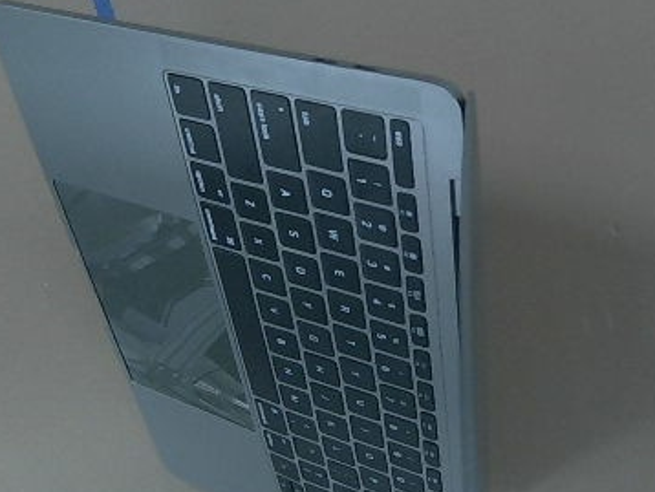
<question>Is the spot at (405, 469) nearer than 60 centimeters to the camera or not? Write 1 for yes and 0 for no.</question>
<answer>1</answer>
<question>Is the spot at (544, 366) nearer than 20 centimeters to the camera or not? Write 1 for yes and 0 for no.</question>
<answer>0</answer>
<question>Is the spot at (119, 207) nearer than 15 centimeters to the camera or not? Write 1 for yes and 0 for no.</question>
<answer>0</answer>
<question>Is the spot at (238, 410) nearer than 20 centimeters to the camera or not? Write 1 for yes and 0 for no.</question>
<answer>0</answer>
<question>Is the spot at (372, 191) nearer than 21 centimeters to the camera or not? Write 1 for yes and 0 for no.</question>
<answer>0</answer>
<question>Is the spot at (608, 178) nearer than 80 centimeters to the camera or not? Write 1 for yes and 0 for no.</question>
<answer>1</answer>
